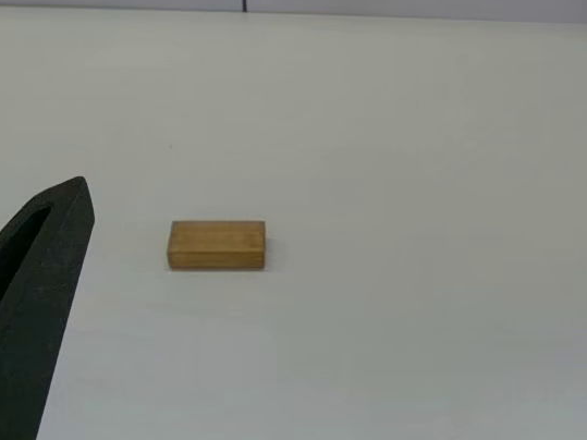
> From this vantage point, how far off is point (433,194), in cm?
44.8
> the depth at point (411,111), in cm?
51.8
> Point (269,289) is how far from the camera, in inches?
15.2
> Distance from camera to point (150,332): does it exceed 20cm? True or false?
True
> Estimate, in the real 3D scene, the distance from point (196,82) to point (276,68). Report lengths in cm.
6.5
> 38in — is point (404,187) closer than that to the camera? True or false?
True
